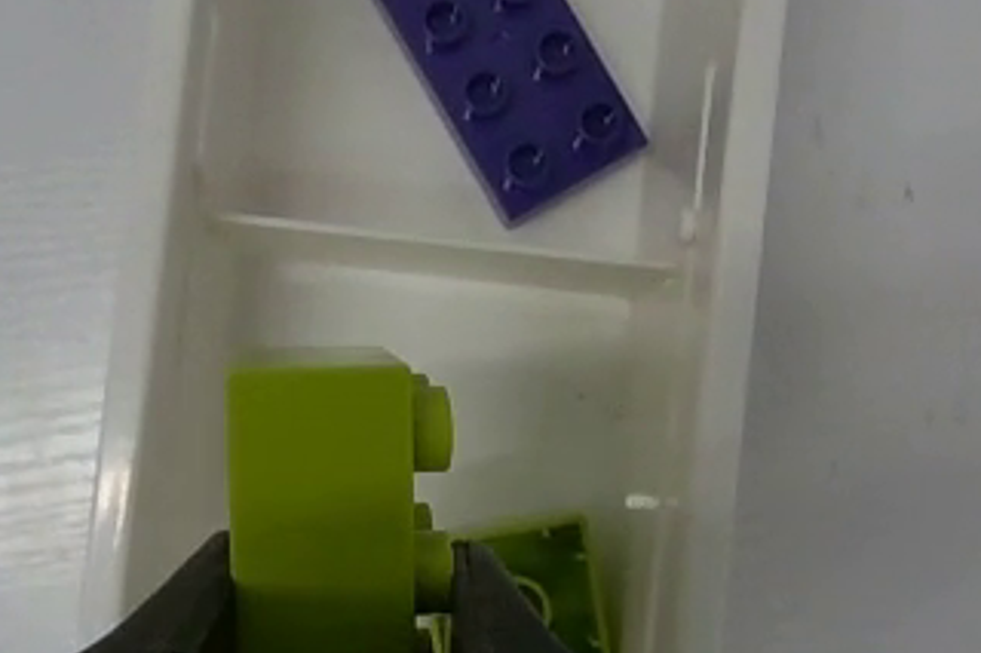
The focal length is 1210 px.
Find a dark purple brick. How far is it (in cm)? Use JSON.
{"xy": [498, 44], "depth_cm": 23.6}
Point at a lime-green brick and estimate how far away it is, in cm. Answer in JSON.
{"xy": [320, 495], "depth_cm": 12.2}
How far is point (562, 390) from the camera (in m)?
0.25
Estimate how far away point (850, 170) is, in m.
0.25
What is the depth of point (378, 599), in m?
0.12
